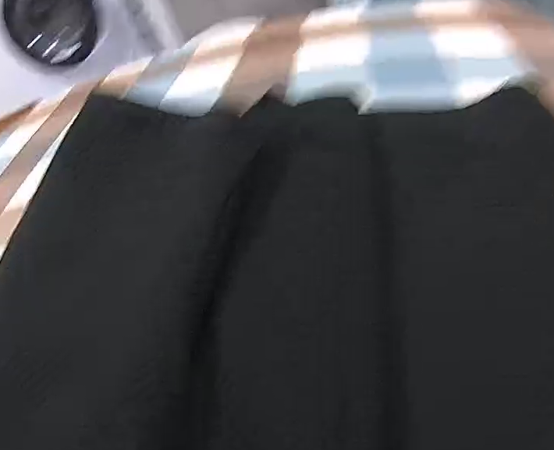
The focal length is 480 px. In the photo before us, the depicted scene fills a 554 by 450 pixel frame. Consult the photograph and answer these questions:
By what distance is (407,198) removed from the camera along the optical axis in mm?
247

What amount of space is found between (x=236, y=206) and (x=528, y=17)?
437 millimetres

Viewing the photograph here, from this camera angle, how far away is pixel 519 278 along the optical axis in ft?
0.640

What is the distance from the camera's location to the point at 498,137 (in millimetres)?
268

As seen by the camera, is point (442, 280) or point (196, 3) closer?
point (442, 280)

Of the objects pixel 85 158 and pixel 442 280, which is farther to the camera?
pixel 85 158

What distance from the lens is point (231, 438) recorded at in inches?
6.26

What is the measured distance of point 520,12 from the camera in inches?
18.38

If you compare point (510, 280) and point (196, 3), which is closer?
point (510, 280)

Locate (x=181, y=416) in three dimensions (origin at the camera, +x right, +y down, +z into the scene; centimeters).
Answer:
(-3.6, 7.2, 16.6)

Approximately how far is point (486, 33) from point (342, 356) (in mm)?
404

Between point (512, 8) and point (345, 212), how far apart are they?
0.437m

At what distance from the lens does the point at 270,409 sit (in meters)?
0.165

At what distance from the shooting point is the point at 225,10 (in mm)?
1655

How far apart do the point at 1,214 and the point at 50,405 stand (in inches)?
12.17

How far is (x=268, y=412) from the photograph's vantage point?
0.539 ft

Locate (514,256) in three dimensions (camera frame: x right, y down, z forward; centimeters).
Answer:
(11.0, 0.8, 20.4)

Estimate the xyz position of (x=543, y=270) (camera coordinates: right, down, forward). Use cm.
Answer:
(12.2, 1.2, 19.6)

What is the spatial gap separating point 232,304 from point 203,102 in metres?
0.276

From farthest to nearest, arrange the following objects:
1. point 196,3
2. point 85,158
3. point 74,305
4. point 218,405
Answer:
point 196,3
point 85,158
point 74,305
point 218,405

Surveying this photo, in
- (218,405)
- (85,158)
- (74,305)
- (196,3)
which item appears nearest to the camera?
(218,405)

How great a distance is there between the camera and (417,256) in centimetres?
21.8

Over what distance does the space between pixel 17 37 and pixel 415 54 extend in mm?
1974
